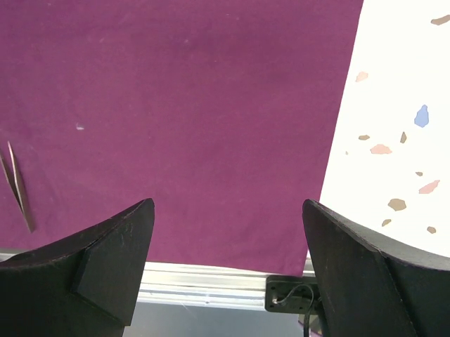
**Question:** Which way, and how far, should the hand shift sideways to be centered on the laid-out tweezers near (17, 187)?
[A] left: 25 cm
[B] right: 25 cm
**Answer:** [A]

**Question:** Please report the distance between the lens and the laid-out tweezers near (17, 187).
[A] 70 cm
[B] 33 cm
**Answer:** [B]

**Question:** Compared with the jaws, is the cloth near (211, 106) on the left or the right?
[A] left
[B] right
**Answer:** [A]

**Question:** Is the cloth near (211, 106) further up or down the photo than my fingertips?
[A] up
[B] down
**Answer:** [A]

